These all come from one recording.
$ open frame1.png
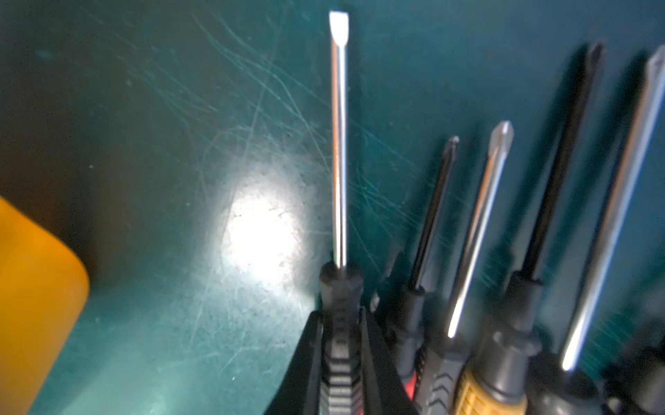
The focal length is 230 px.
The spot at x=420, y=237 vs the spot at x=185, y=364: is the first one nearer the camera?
yes

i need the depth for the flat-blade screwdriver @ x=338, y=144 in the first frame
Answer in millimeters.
72 millimeters

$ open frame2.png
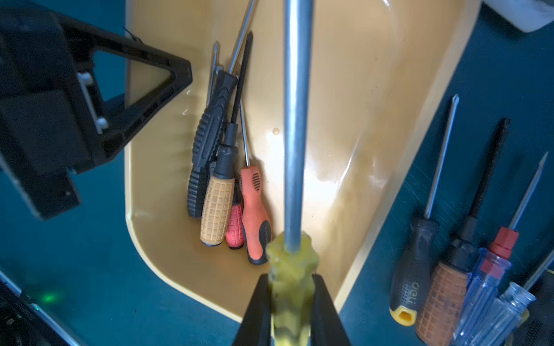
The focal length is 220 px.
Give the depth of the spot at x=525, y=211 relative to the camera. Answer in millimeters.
168 millimeters

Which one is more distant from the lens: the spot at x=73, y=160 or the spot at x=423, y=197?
the spot at x=423, y=197

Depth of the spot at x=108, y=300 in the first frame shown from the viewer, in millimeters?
104 millimeters

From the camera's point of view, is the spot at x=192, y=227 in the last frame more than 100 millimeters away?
yes

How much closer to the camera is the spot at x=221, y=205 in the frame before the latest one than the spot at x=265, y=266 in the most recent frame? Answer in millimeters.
106 millimeters

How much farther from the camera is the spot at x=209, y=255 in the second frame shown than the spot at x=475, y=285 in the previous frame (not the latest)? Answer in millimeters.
100 millimeters

